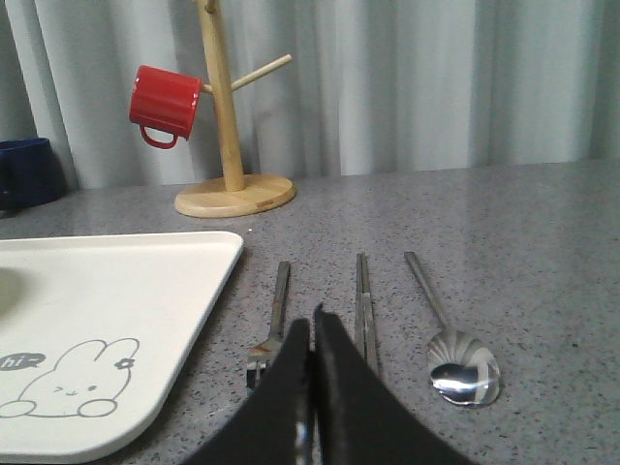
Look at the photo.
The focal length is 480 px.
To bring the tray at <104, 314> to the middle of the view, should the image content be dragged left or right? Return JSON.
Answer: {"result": "right"}
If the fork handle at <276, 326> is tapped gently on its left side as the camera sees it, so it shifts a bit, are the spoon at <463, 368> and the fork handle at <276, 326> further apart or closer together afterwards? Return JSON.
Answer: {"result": "closer together"}
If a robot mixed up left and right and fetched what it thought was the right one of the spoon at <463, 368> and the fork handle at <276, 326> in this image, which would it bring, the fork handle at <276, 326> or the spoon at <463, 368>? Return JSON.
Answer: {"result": "the fork handle"}
